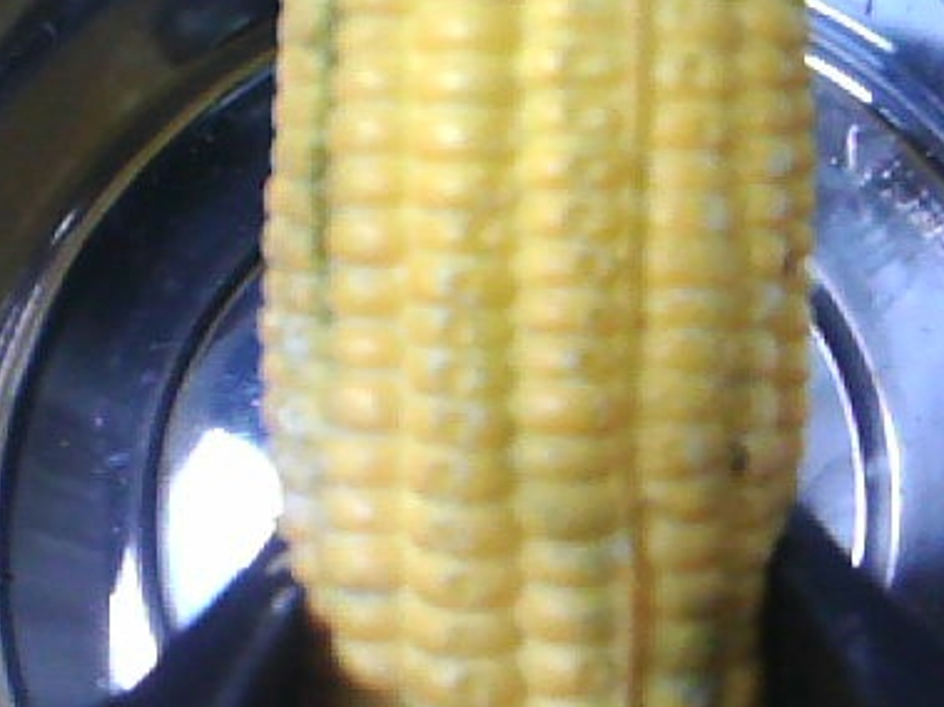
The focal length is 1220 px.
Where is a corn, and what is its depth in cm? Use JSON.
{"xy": [539, 240], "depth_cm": 8.6}
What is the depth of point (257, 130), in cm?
23.1
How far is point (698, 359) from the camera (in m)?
0.09
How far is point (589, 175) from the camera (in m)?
0.09
